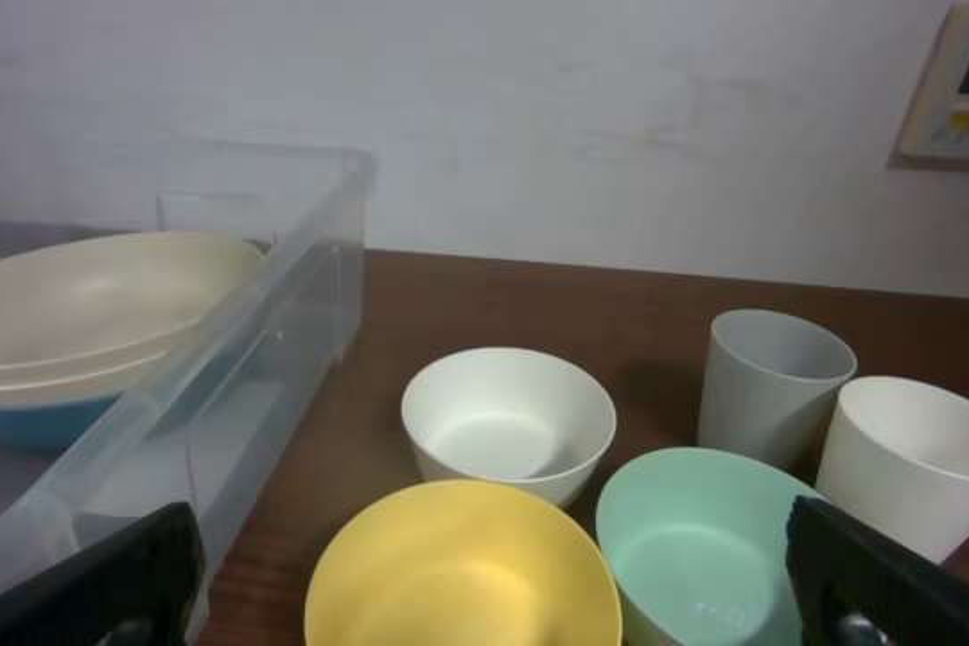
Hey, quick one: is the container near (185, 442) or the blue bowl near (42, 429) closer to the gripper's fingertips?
The container.
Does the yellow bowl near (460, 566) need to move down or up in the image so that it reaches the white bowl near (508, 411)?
Up.
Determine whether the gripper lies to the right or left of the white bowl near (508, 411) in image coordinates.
Left.
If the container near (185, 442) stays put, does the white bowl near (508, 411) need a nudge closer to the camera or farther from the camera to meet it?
Closer.
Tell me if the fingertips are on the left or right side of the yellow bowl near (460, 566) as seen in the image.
Right.
